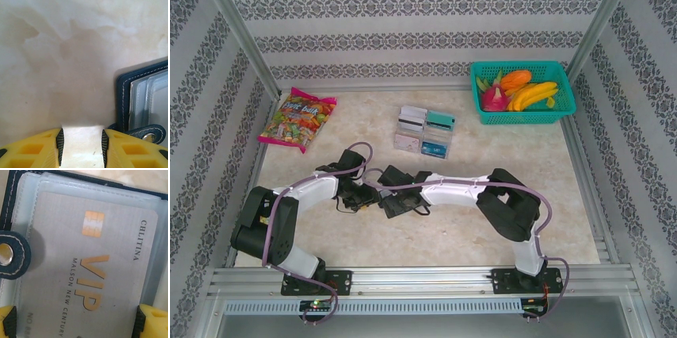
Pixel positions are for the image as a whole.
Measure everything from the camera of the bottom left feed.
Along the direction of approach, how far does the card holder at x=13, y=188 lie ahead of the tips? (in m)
0.033 m.
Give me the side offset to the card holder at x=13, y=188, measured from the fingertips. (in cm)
3.2 cm to the left.
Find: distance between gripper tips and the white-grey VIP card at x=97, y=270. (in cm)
2.6 cm.
